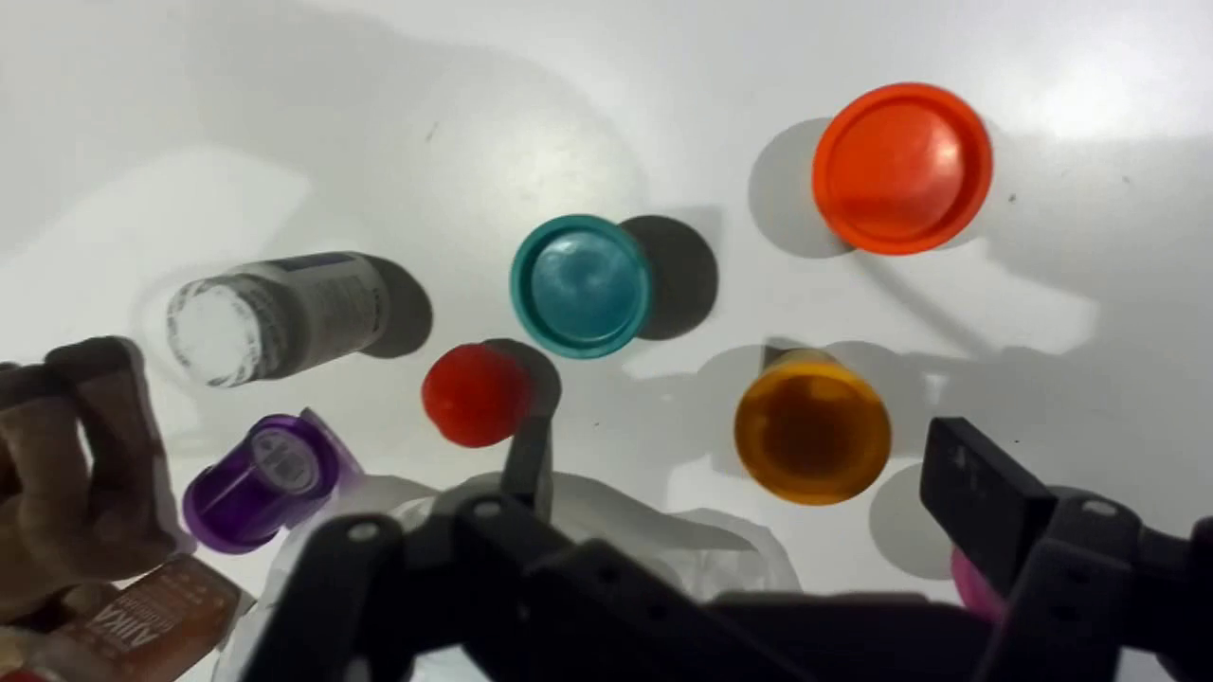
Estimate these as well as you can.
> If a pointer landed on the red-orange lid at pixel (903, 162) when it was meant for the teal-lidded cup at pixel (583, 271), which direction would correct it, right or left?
Left
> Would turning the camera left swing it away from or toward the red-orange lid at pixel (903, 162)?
Away from
